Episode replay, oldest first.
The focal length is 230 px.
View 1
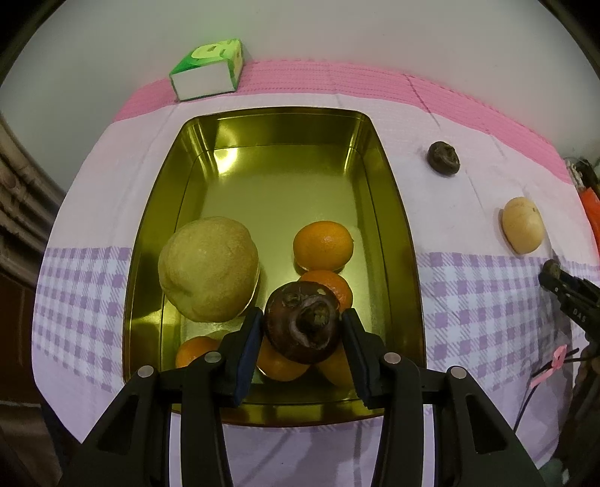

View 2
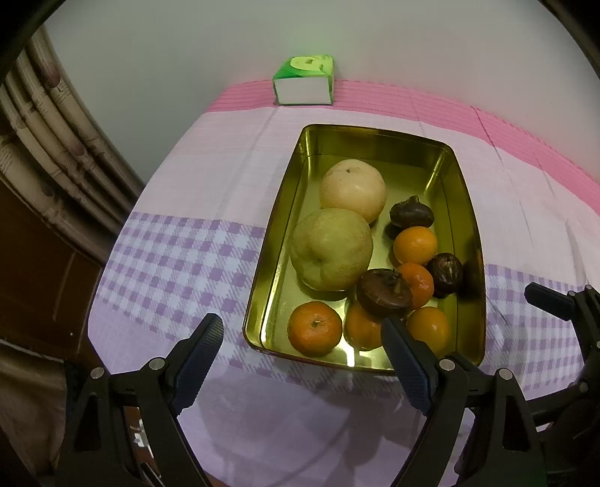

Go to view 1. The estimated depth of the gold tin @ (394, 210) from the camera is 6 in.
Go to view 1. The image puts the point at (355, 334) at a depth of 4 in.
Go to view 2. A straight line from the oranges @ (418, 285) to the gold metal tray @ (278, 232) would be 5 in long.
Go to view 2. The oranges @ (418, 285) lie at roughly 6 in from the camera.
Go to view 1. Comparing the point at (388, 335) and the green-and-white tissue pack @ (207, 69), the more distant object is the green-and-white tissue pack @ (207, 69).
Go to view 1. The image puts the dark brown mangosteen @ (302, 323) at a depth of 4 in.
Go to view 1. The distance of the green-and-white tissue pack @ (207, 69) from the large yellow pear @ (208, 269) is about 12 in.
